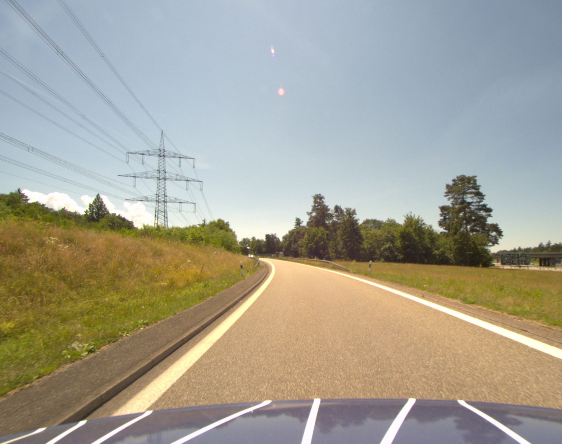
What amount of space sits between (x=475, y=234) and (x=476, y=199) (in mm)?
15167

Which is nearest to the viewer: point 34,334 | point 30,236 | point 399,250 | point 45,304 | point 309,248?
point 34,334

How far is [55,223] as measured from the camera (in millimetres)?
16764

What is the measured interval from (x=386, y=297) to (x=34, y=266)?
10.4m

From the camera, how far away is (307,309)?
819cm

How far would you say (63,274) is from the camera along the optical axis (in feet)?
29.9

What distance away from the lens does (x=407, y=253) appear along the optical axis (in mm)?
50383

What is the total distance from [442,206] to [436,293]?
53182 millimetres

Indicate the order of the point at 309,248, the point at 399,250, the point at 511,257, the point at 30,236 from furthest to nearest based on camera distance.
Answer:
1. the point at 511,257
2. the point at 309,248
3. the point at 399,250
4. the point at 30,236

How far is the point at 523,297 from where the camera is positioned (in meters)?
7.57

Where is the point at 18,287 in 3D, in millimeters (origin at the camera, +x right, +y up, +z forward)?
(-6244, -1644, 7585)

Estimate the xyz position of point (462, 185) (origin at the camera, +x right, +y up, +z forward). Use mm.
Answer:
(33001, 6714, 47704)

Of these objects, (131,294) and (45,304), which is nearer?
(45,304)

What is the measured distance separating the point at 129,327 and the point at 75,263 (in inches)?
196

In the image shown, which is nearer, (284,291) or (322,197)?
(284,291)

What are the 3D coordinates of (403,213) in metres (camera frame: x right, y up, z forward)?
(25.48, 1.81, 55.17)

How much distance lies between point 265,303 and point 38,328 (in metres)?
5.64

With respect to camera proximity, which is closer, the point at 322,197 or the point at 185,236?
the point at 185,236

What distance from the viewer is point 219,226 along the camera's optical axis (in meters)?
77.7

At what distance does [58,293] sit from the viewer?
8.27m

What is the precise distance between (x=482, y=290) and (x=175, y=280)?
1255 centimetres

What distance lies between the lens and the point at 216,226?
68.6 metres

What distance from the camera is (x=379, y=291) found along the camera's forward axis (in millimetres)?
10896
